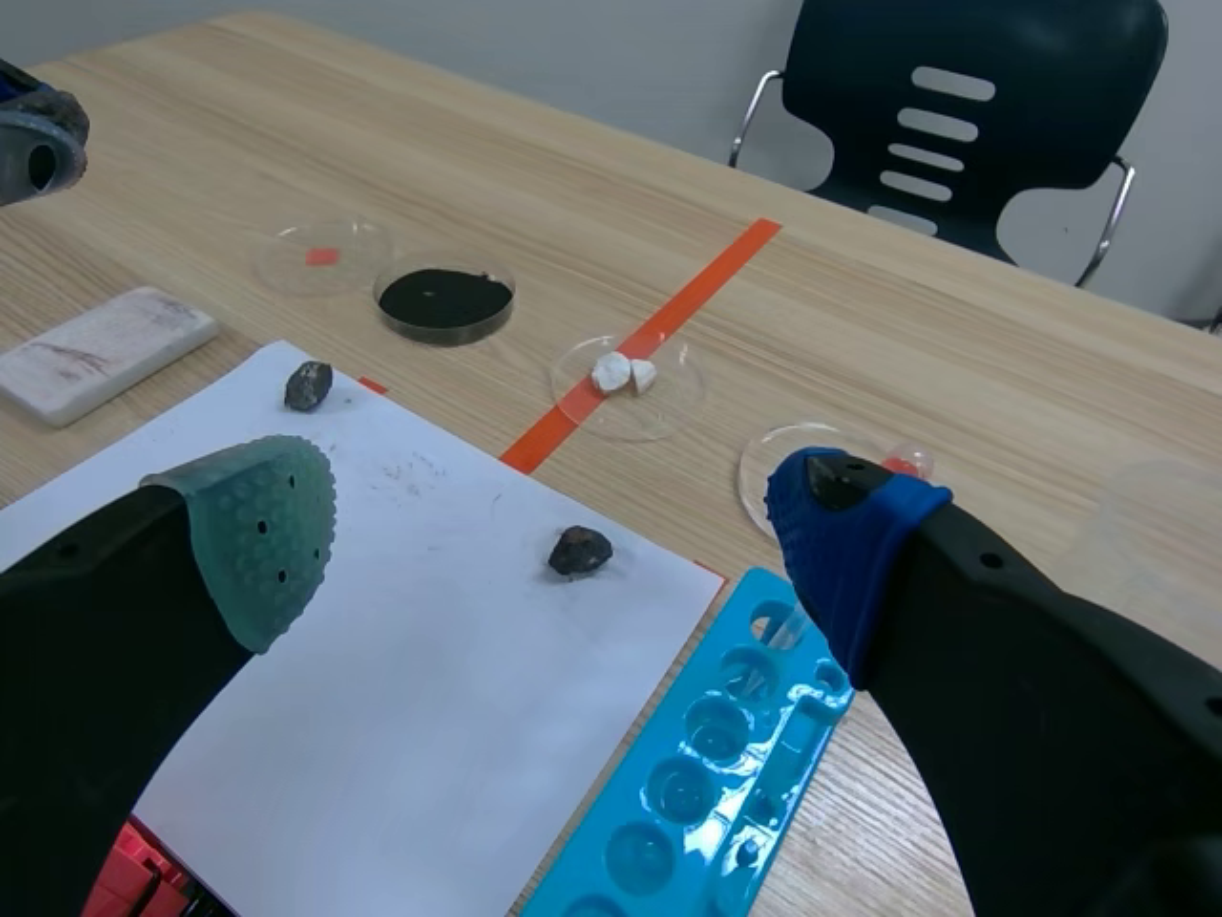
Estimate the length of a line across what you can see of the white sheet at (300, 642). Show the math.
Real span ~ 21.8 cm
Edge pixels: (169, 847), (438, 428)
Span in pixels = sqrt((438 - 169)**2 + (847 - 428)**2) = 498 px
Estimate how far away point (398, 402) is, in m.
0.42
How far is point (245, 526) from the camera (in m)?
0.10
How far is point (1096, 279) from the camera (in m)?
1.19
